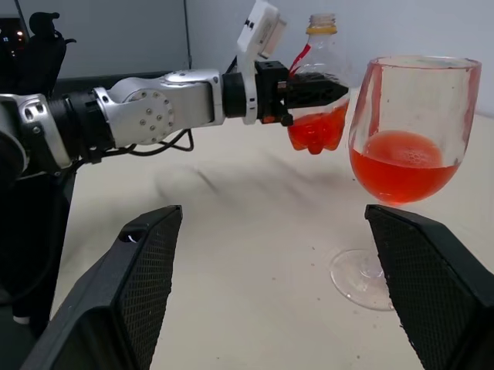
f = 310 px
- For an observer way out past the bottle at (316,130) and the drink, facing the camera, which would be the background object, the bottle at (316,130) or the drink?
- the drink
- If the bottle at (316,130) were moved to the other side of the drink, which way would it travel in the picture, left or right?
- right
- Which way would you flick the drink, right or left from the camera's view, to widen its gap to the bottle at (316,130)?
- right
